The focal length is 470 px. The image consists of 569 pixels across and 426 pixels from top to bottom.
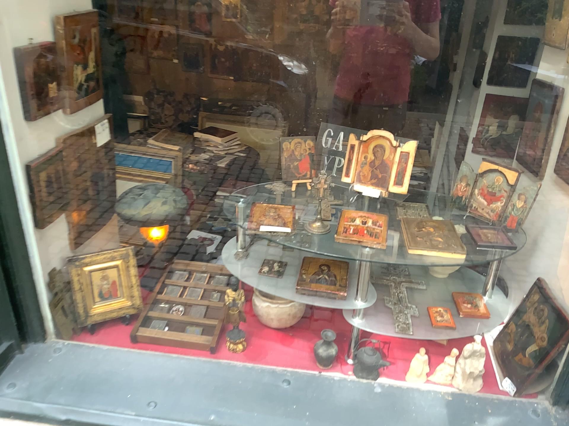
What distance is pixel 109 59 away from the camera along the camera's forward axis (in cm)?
102

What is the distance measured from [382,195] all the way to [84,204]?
94cm

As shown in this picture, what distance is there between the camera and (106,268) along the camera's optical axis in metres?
1.49

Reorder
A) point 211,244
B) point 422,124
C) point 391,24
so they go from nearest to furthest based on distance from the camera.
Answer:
1. point 391,24
2. point 422,124
3. point 211,244

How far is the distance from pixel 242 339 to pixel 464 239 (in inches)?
27.9

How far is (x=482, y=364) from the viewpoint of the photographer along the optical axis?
4.43 ft

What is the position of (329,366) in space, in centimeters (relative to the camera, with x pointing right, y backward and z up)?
(14, -138, -45)

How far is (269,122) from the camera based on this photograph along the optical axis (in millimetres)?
1046

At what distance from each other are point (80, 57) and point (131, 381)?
0.92 meters

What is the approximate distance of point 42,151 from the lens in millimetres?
1278

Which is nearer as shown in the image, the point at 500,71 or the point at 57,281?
the point at 500,71

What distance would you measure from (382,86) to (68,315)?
3.71ft

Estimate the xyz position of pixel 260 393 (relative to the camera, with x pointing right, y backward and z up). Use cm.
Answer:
(-5, -128, -49)

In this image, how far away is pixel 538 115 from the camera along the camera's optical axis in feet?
3.38

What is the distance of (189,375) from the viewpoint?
1315mm

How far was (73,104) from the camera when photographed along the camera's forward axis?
4.47 feet

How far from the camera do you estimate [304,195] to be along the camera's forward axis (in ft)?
4.56

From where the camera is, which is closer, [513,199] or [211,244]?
[513,199]

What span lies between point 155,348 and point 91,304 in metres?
0.26

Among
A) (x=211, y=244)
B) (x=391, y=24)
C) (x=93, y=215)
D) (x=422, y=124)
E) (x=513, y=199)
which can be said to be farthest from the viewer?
(x=211, y=244)

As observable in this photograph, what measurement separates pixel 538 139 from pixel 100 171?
4.21 ft

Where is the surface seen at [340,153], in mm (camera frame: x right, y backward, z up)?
(138, -1080, 138)

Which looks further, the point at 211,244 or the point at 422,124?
the point at 211,244
